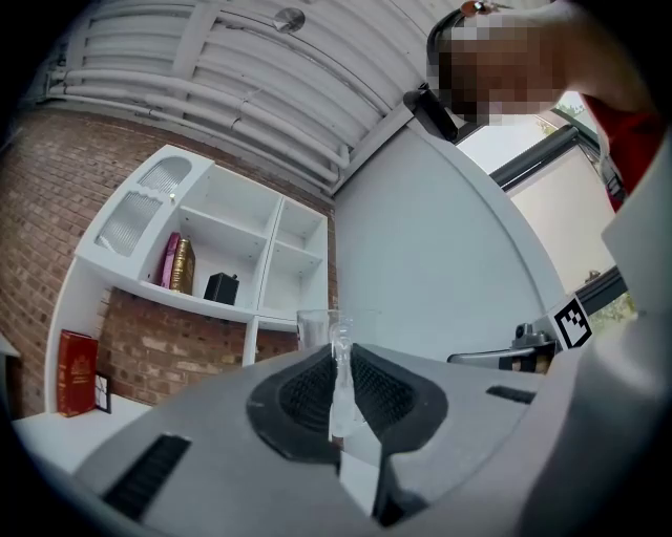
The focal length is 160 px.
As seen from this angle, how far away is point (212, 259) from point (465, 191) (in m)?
1.327

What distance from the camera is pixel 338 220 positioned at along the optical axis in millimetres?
1525

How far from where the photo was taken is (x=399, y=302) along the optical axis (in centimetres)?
79.2

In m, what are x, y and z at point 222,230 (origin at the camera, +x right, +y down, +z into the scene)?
(-0.483, -0.156, 0.572)

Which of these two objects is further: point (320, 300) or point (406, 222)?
point (406, 222)

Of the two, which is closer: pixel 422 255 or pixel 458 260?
pixel 458 260

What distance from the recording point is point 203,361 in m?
0.515

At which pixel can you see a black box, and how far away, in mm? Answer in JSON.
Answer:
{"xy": [221, 287], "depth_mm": 487}

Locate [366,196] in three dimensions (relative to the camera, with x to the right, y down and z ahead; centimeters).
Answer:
(25.7, -61.4, 129.2)

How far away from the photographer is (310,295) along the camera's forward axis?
0.816 meters

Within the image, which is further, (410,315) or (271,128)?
(271,128)

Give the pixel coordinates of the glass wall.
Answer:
(337, 367)

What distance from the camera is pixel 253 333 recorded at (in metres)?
0.468

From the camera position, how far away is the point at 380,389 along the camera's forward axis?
73 millimetres

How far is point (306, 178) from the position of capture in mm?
1362

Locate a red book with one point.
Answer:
(75, 372)

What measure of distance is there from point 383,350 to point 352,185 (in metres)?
1.729

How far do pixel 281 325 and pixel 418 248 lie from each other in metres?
0.766

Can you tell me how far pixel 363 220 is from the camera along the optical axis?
1.228 meters

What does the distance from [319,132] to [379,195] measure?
930 mm
